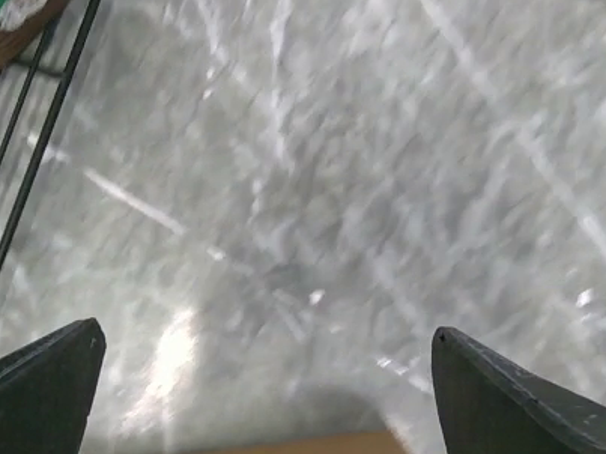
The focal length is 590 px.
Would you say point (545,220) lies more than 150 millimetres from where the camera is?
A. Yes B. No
A
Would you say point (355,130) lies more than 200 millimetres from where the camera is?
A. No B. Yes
B
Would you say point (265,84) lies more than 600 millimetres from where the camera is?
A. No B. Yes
A
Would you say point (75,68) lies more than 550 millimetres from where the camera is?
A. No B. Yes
A
